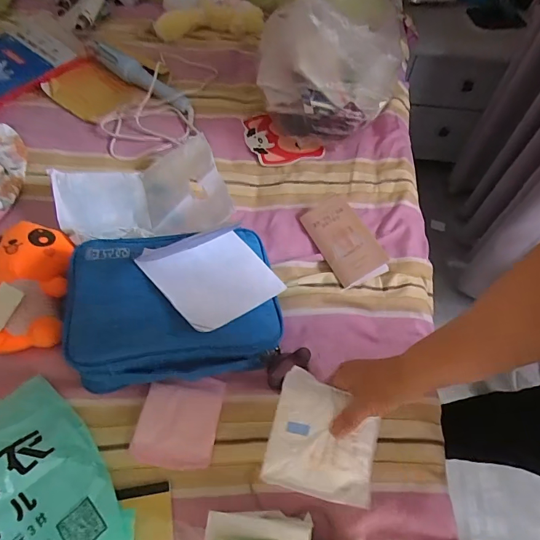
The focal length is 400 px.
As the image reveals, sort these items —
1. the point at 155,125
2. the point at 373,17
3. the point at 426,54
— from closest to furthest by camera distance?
the point at 155,125
the point at 373,17
the point at 426,54

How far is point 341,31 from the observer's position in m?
0.648

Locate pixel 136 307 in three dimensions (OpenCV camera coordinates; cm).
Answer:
(-16.5, 4.6, 49.8)

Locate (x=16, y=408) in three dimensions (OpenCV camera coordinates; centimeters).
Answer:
(-31.8, 17.3, 50.4)

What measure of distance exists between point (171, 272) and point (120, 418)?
21.3 cm

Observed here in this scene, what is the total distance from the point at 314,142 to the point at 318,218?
0.636 feet

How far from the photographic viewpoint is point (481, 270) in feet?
3.748

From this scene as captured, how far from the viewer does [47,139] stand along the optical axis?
0.877 metres

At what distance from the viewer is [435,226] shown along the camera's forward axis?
4.722 ft

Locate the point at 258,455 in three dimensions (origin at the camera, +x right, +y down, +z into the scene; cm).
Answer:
(-1.6, 24.1, 52.3)

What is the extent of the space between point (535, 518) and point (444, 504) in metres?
0.709

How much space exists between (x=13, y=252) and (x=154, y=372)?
278 mm

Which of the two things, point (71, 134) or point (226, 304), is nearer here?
point (226, 304)

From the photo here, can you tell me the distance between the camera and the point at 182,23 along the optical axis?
3.440 feet

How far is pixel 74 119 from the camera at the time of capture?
2.817 ft

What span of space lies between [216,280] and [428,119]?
109.8 cm

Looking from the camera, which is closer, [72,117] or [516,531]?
[72,117]

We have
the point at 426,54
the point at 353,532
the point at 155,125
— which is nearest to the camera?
the point at 353,532

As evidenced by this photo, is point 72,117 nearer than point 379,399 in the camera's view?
No

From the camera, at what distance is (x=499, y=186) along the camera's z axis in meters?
1.126

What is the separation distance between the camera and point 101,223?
2.297 ft

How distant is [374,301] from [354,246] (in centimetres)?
9.7

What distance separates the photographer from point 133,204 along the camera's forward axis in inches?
29.41
